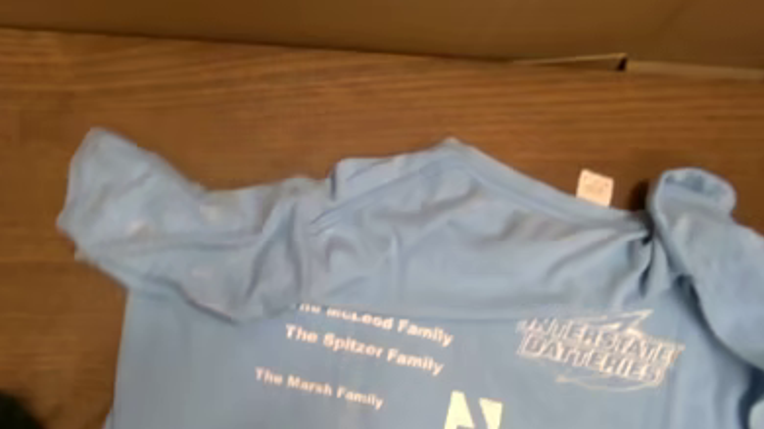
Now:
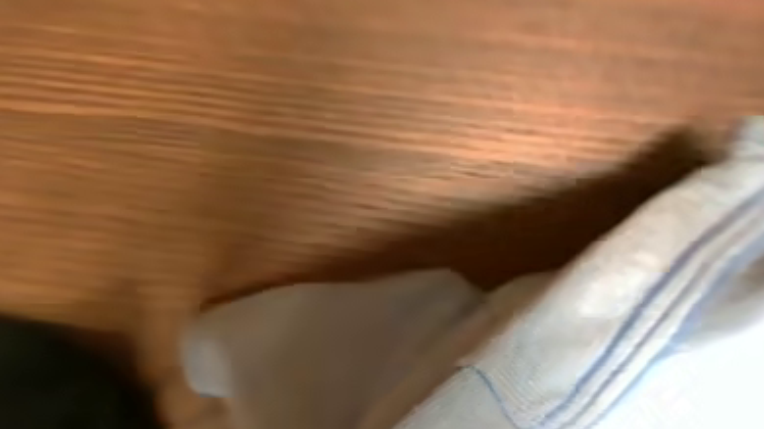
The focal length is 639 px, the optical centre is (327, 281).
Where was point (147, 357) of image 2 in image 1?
[40, 401]
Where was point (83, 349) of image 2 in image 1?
out of view
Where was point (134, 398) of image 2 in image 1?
out of view
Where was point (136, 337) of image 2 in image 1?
[33, 390]
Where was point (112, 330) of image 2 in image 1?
[17, 386]
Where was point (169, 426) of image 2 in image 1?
out of view
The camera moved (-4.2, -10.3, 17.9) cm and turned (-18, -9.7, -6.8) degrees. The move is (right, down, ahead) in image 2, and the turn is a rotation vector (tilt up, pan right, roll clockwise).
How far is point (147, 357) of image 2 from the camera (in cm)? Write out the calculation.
In image 1: (40, 401)
Lens distortion: small
With the camera's turn undone = (40, 401) rotated by (18, 9.7, 6.8) degrees = (163, 171)
Disparity in y = 171 − 357 = -186 px
Pixels from centre = 171 − 281 = -110 px
Depth = (focal length × move down − pixels from centre × move ahead) ÷ disparity = (639 × (-10.3) − (-110) × 17.9) ÷ (-186) = (-6581.7 − (-1969)) ÷ (-186) = -4612.7 ÷ (-186) = 24.8 cm
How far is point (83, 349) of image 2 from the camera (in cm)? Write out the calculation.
In image 1: out of view, so can't triangulate
Depth ≈ 24.8 cm
